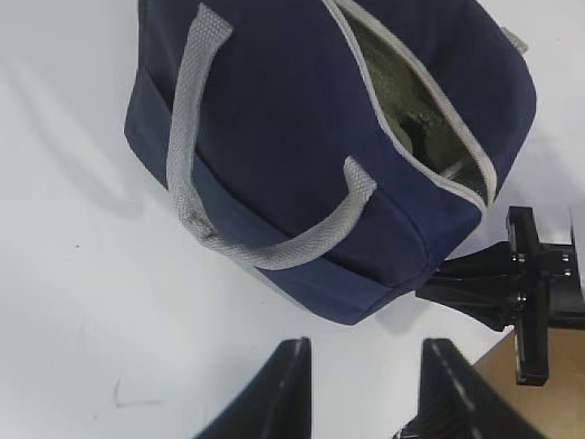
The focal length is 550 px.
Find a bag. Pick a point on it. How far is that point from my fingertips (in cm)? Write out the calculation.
Where the fingertips would meet: pixel (367, 379), depth: about 12.0 cm
Bag: pixel (313, 130), depth: about 27.9 cm
Ahead = object depth - fingertip depth = 27.9 - 12.0 = 15.9 cm
Right of the fingertips: about -2.5 cm
Down from the fingertips: about -8.5 cm
Total distance = sqrt(ahead^2 + right^2 + down^2) = sqrt(15.9^2 + (-2.5)^2 + (-8.5)^2) = 18.2 cm
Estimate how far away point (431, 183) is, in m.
0.305
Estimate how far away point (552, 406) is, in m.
1.414
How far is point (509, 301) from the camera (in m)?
0.341
